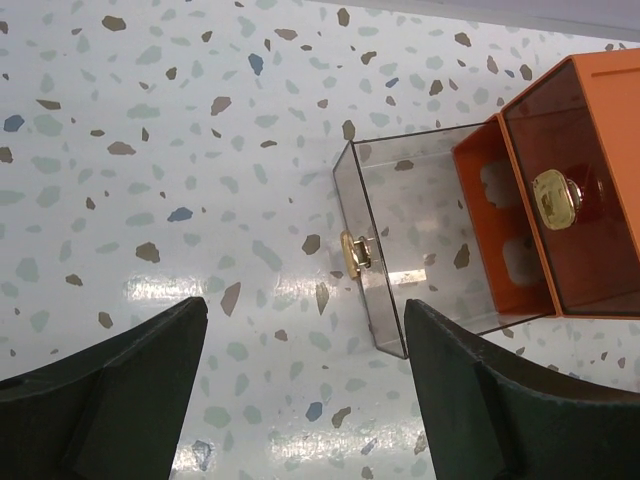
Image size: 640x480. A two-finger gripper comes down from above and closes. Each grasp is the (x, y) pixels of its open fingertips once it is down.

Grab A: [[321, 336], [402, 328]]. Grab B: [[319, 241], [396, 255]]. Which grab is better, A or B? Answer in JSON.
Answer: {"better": "B", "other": "off_balance"}

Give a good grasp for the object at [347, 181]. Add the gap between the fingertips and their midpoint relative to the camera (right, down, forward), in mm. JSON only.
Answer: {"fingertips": [[327, 258], [386, 244]], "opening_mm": 49, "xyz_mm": [24, 6, 299]}

